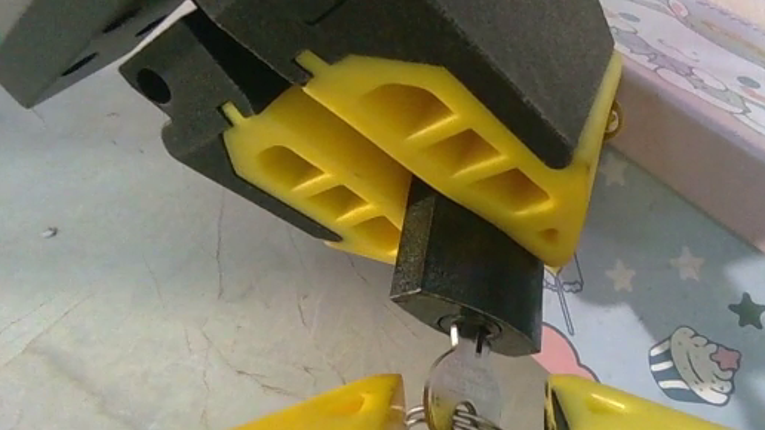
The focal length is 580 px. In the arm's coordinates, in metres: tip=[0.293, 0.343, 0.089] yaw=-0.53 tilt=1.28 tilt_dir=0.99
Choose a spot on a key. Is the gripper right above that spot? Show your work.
Key: pixel (461, 383)
Spot straight below the gripper: (475, 405)
Error right in the picture ≈ -0.002 m
Error up in the picture ≈ 0.002 m
Picture right, in the arm's axes = (cos(yaw), sin(yaw)) = (cos(-0.53), sin(-0.53)) = (0.863, -0.506)
Picture up, in the arm's axes = (-sin(yaw), cos(yaw)) = (0.506, 0.863)
Move = error right · picture right + error up · picture up = -0.002 · (0.863, -0.506) + 0.002 · (0.506, 0.863) = (-0.001, 0.003) m
Goal = tip + move = (0.293, 0.343) + (-0.001, 0.003) = (0.292, 0.346) m
Distance to move = √((-0.001)² + 0.003²) = 0.003 m
Lined up (within 0.02 m)? 0.003 < 0.02, so yes
